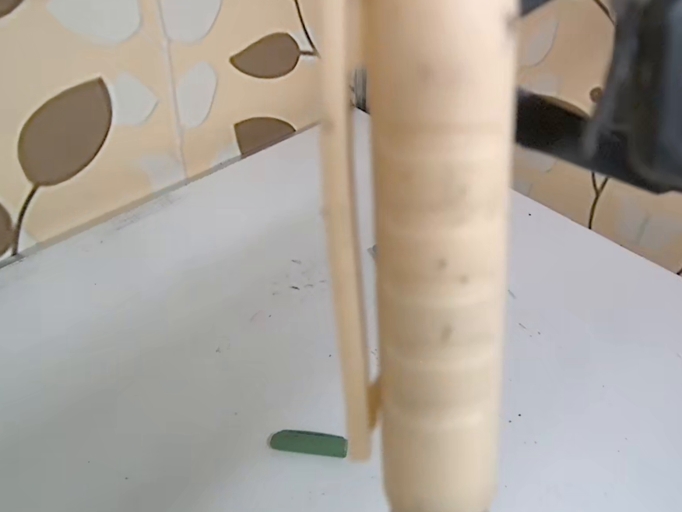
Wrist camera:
Subtracting the depth of pixel (328, 457) from that of pixel (90, 266) gives 16.1 centimetres.
The real-world distance between pixel (71, 281) and pixel (90, 266) is approximately 2.2 centimetres.
Straight-line distance, pixel (601, 241) to pixel (44, 161): 61.2 centimetres.
The depth of pixel (44, 161) is 58.8 centimetres.
From the viewpoint of this photo, pixel (221, 341) is 49.6 centimetres away.
Pixel (601, 241) appears at a camera distance of 59.8 centimetres.
Pixel (216, 352) and pixel (221, 341) sit about 1.2 centimetres from each other.
Along the camera's viewing axis, pixel (216, 352) is 48.7 centimetres out.
